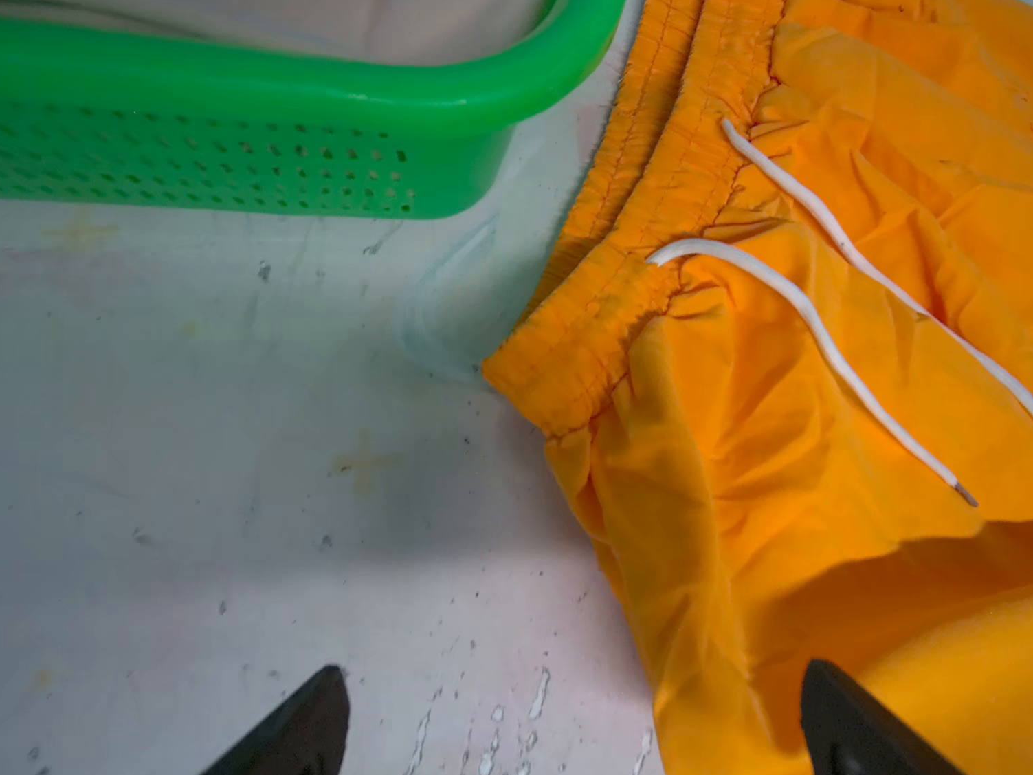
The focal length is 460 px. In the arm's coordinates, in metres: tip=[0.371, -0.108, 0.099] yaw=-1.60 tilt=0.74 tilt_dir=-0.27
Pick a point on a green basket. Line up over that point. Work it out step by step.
Green basket: pixel (65, 130)
Where the gripper would land: (518, 613)
Gap right in the image ≈ -0.138 m
Gap up in the image ≈ 0.133 m
Image right, in the arm's axes = (cos(yaw), sin(yaw)) = (cos(-1.60), sin(-1.60)) = (-0.029, -1.000)
Image up, in the arm's axes = (-sin(yaw), cos(yaw)) = (1.000, -0.029)
Move = gap right * image right + gap up * image up = -0.138 * (-0.029, -1.000) + 0.133 * (1.000, -0.029) = (0.137, 0.134) m
Target = tip + move = (0.371, -0.108) + (0.137, 0.134) = (0.508, 0.026) m
Distance to move = sqrt(0.137^2 + 0.134^2) = 0.192 m
Lined up before moving (within 0.02 m)? 0.192 >= 0.02, so no
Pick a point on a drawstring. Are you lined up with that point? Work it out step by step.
Drawstring: pixel (689, 247)
Where the gripper would land: (518, 613)
Gap right in the image ≈ 0.067 m
Gap up in the image ≈ 0.140 m
Image right, in the arm's axes = (cos(yaw), sin(yaw)) = (cos(-1.60), sin(-1.60)) = (-0.029, -1.000)
Image up, in the arm's axes = (-sin(yaw), cos(yaw)) = (1.000, -0.029)
Move = gap right * image right + gap up * image up = 0.067 * (-0.029, -1.000) + 0.140 * (1.000, -0.029) = (0.138, -0.071) m
Target = tip + move = (0.371, -0.108) + (0.138, -0.071) = (0.509, -0.179) m
Distance to move = sqrt(0.138^2 + (-0.071)^2) = 0.155 m
Lined up (within 0.02 m)? 0.155 >= 0.02, so no
